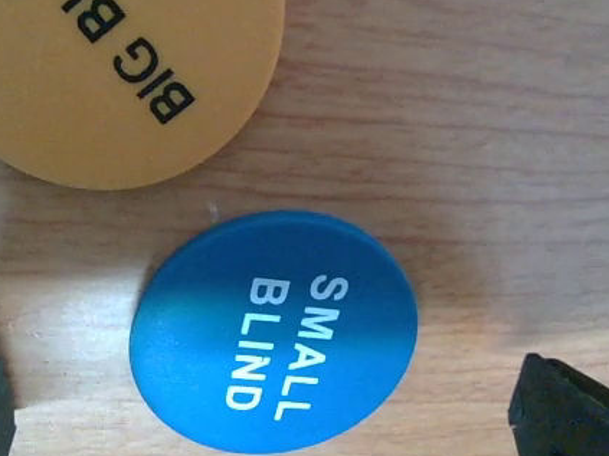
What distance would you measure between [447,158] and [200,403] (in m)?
0.059

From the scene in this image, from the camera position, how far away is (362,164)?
0.291 feet

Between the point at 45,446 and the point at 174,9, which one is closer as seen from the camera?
the point at 174,9

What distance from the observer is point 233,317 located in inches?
3.65

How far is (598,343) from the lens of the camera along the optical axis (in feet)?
0.380

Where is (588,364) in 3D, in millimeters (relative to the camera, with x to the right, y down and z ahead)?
(56, 27, 118)

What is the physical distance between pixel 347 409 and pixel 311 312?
0.023 metres

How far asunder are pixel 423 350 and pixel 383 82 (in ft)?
0.170

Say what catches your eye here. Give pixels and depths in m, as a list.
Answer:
- orange disc [89, 9]: 0.068 m
- blue disc [274, 330]: 0.095 m
- table [544, 59]: 0.086 m

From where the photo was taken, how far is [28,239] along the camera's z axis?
3.30 inches

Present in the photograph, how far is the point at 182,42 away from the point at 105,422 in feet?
0.230

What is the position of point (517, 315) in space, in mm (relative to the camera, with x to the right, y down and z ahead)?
(39, 16, 109)

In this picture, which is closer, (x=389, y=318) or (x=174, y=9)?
(x=174, y=9)

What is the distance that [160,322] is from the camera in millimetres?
91

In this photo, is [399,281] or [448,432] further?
[448,432]

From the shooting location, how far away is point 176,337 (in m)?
0.092

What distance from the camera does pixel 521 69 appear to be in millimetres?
86

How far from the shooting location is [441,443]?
12.1 centimetres
